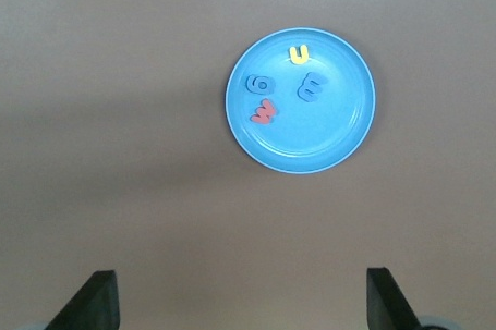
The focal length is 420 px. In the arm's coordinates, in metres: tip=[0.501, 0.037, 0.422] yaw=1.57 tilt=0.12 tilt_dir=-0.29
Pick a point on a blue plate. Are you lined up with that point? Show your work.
Blue plate: at (302, 92)
Where the gripper would land: (271, 94)
Gap right in the image ≈ 0.042 m
Gap up in the image ≈ 0.004 m
Image right, in the arm's axes = (cos(yaw), sin(yaw)) = (cos(1.57), sin(1.57)) = (0.001, 1.000)
Image up, in the arm's axes = (-sin(yaw), cos(yaw)) = (-1.000, 0.001)
Move = gap right × image right + gap up × image up = 0.042 × (0.001, 1.000) + 0.004 × (-1.000, 0.001) = (-0.004, 0.042) m
Goal = tip + move = (0.501, 0.037) + (-0.004, 0.042) = (0.497, 0.079) m
Distance to move = √((-0.004)² + 0.042²) = 0.042 m
Lined up (within 0.02 m)? 0.042 ≥ 0.02, so no
